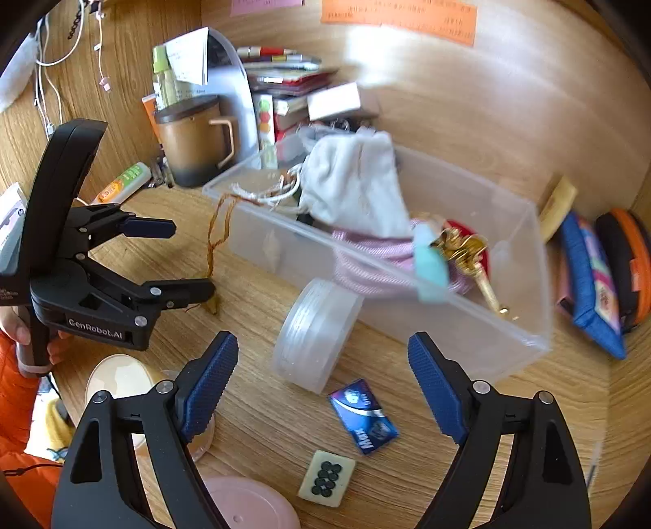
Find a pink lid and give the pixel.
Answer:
(248, 505)

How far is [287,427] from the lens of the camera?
0.138m

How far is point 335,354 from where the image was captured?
0.127 meters

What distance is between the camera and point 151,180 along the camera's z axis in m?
0.321

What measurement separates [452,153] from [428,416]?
321 millimetres

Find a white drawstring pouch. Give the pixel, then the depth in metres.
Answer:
[354, 183], 0.194 metres

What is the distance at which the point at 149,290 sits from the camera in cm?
12.3

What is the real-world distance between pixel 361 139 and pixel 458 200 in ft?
0.381

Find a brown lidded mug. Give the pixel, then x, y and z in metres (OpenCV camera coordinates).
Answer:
[195, 138], at (-0.154, -0.163, 0.249)

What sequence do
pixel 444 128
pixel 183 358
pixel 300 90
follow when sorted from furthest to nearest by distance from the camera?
pixel 444 128, pixel 300 90, pixel 183 358

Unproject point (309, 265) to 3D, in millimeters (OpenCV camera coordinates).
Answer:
(-8, -4, 168)

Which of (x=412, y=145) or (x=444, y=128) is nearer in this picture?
(x=444, y=128)

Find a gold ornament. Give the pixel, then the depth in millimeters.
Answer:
(464, 243), 147 millimeters

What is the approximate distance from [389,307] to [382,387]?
5.8 cm

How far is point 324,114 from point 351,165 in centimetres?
13.6

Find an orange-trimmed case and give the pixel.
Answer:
(622, 260)

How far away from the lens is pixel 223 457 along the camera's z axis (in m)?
0.121

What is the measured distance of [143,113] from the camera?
0.943 ft

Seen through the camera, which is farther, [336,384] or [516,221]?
[516,221]

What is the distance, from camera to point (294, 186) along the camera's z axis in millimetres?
209

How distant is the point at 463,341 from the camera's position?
131 millimetres

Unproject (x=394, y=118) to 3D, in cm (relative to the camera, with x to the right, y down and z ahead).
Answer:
(10.2, -21.5, 29.8)

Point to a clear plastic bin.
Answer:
(508,325)
